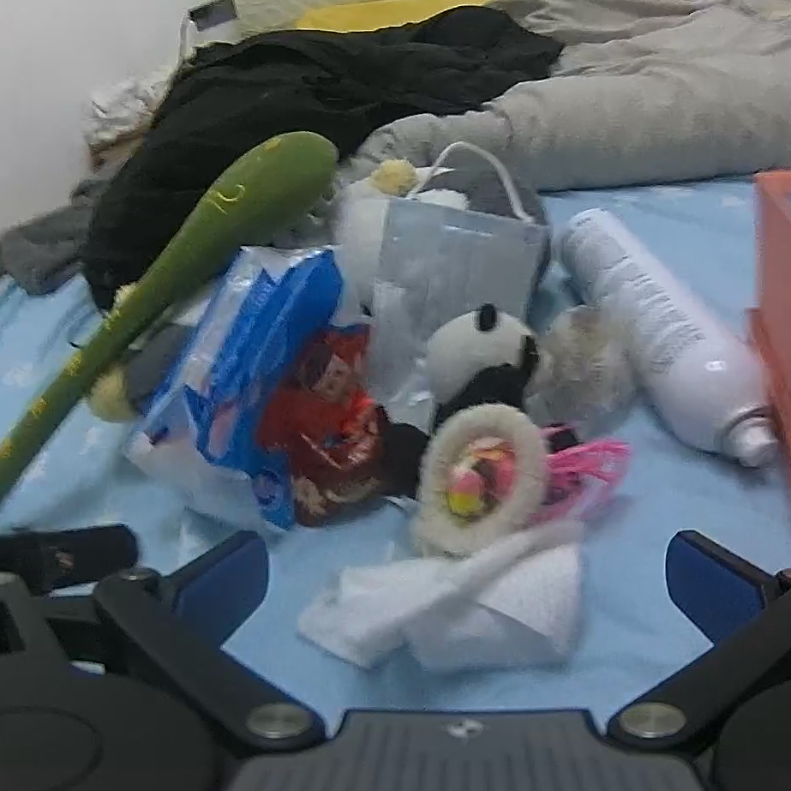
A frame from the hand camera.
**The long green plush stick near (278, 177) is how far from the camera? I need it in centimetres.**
About 35.9 cm.

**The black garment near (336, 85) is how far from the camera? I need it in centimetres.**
About 59.7 cm.

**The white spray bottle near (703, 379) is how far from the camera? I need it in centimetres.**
About 29.4 cm.

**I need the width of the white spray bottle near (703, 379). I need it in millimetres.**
About 50 mm.

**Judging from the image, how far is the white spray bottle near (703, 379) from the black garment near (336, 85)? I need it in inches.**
Best guess: 19.6 in.

